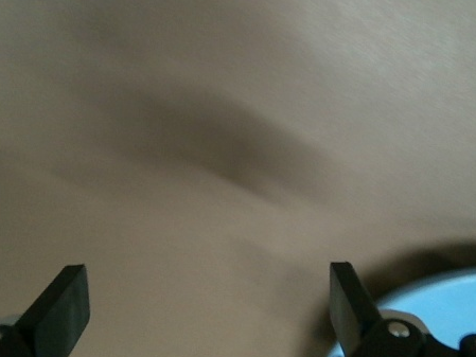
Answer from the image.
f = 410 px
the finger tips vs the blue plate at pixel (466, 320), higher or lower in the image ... higher
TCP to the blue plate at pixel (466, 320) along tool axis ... 5.2 cm
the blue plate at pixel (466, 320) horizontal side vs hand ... right
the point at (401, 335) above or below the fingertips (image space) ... below
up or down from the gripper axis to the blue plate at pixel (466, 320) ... down
